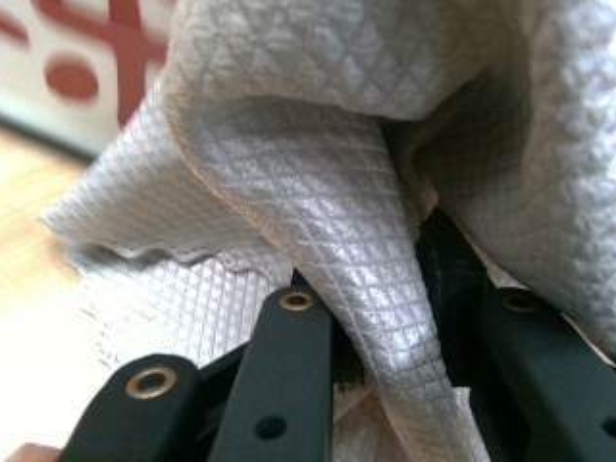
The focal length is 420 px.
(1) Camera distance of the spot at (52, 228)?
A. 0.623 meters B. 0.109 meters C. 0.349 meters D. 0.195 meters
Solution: B.
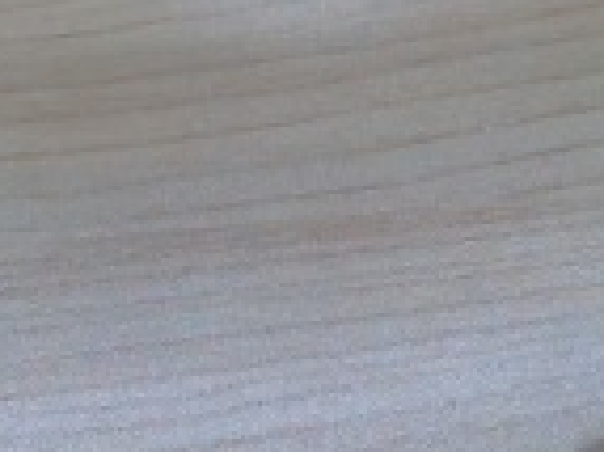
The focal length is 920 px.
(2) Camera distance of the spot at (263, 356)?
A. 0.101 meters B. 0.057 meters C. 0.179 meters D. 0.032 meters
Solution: A.
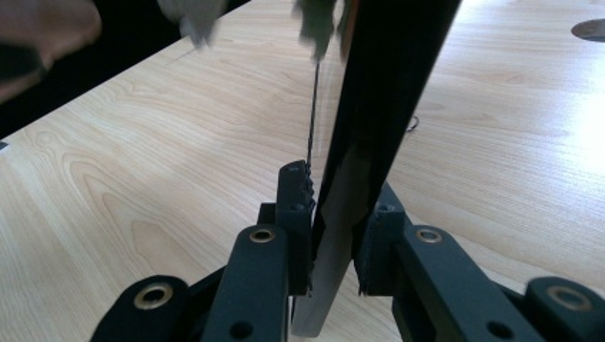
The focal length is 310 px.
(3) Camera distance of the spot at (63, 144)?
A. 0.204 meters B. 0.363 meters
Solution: B.
